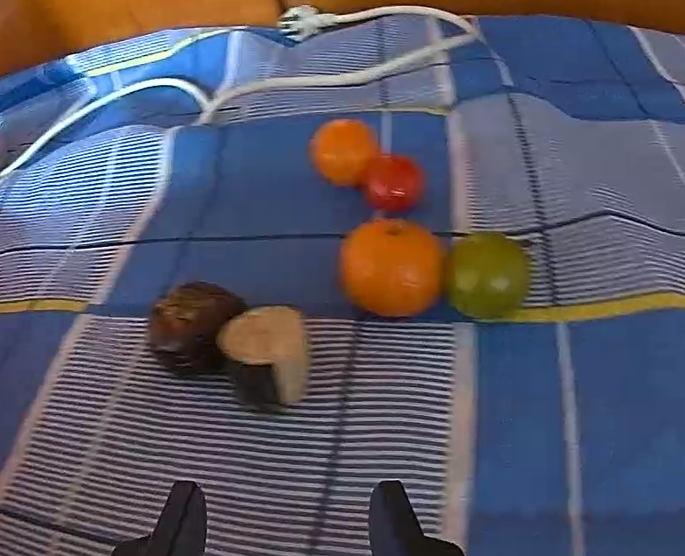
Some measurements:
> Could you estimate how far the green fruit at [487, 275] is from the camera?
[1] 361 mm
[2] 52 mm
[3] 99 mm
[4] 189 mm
4
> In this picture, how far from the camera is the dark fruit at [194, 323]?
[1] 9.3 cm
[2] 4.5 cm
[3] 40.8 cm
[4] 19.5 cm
4
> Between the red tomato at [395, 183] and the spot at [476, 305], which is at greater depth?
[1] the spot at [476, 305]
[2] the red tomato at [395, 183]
2
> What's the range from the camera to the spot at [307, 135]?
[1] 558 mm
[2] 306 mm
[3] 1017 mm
2
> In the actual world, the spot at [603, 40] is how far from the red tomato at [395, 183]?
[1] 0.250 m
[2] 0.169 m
1
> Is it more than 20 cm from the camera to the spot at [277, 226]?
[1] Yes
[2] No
1
